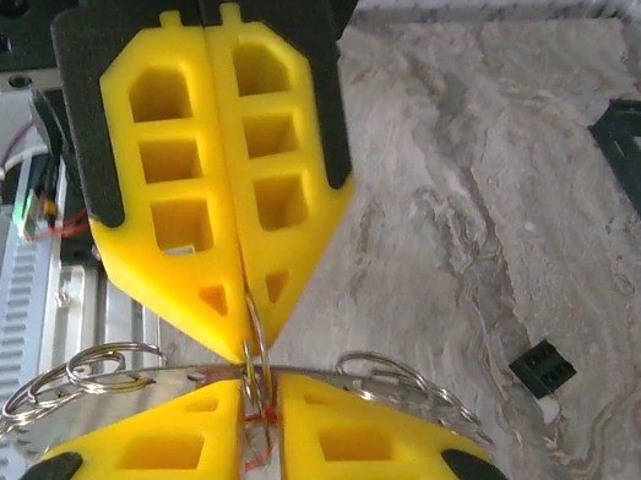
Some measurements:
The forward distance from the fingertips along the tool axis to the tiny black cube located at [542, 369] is 211 mm.
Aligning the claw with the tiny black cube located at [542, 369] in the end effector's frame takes 220 mm to the right and 188 mm down.
